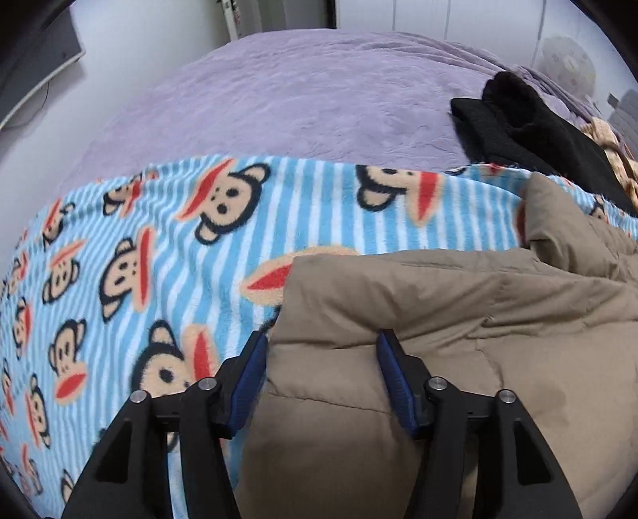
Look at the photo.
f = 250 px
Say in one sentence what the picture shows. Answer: A robot gripper is held over a bed with a beige padded item and a monkey-print blanket on it.
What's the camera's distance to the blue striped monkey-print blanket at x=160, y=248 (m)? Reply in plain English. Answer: Close to 0.166 m.
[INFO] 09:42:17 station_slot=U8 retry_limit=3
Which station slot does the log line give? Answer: Station slot U8
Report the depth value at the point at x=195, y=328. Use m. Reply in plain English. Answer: The depth is 0.133 m.
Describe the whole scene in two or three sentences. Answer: Two black gripper fingers with blue pads reach in from the bottom over a bed. A beige padded item lies on a striped blanket printed with cartoon monkey faces, and a plain purple cover is spread out behind them. Some dark fabric and a piece of checked cloth lie towards the right, with white walls and panels in the background.
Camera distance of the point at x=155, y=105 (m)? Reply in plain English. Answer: About 0.333 m.
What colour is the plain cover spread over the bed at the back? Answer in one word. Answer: Purple
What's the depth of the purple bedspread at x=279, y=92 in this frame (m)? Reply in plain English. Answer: Around 0.318 m.
